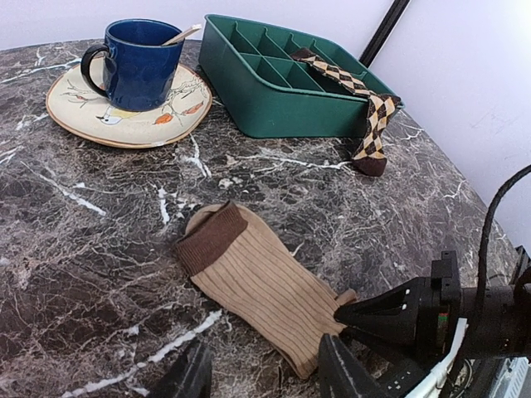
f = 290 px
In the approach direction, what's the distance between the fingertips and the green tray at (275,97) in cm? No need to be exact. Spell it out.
Twenty-six centimetres.
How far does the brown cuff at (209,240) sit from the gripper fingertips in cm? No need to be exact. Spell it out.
Fourteen centimetres.
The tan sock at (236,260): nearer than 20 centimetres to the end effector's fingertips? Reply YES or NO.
YES.
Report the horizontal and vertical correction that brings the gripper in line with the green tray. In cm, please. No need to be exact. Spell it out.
Right: two centimetres and up: seven centimetres.
